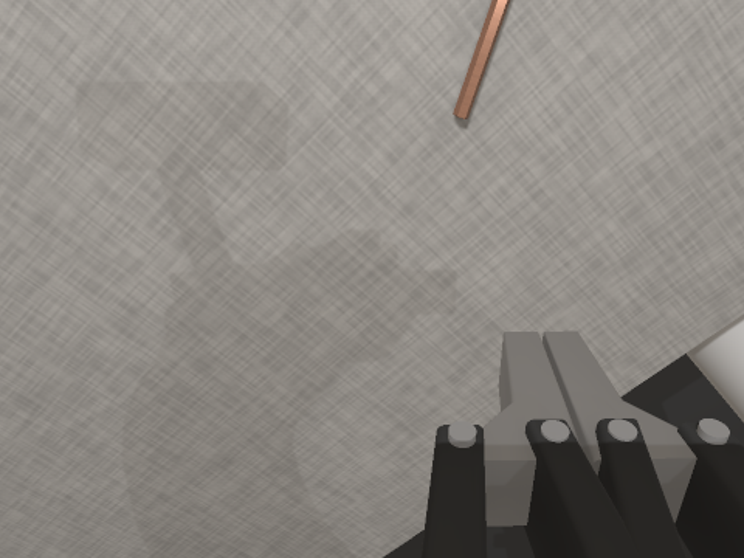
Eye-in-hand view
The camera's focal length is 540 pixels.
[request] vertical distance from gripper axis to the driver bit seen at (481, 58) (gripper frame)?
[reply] 4.4 centimetres up
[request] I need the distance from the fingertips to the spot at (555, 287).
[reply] 23.3 centimetres
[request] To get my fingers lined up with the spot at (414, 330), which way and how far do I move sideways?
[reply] 2.7 centimetres left
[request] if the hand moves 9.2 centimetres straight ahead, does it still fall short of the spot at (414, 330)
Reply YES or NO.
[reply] YES
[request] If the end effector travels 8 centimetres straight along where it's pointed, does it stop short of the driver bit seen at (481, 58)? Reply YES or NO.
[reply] YES
